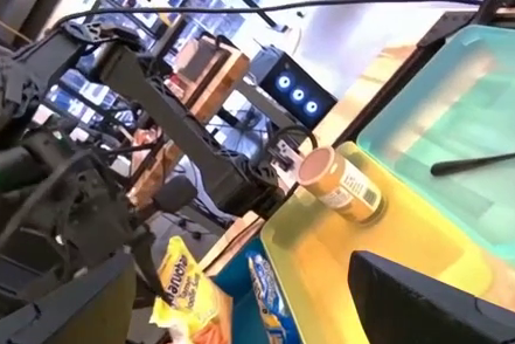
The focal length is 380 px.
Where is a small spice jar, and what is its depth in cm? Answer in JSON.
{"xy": [328, 176], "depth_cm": 44.6}
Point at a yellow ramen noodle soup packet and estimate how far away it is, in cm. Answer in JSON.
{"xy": [196, 320], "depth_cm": 38.7}
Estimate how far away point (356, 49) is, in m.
2.450
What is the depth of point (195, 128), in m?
0.560
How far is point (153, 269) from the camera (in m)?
0.375
